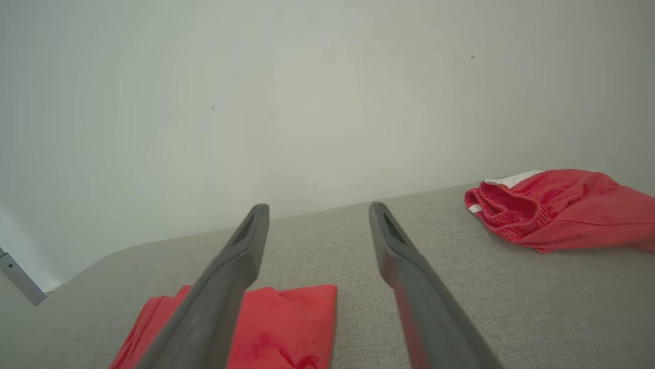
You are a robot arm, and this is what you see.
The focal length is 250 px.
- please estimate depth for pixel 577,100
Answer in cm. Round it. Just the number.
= 48
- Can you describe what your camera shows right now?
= Two dark gripper fingers reach over a grey surface with a flat red cloth item at the lower left and a crumpled red cloth item at the right, in front of a plain pale wall.
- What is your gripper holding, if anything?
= Nothing is held between the gripper's open fingers.
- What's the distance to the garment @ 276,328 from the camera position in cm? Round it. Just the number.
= 21
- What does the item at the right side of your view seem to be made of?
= Soft fabric
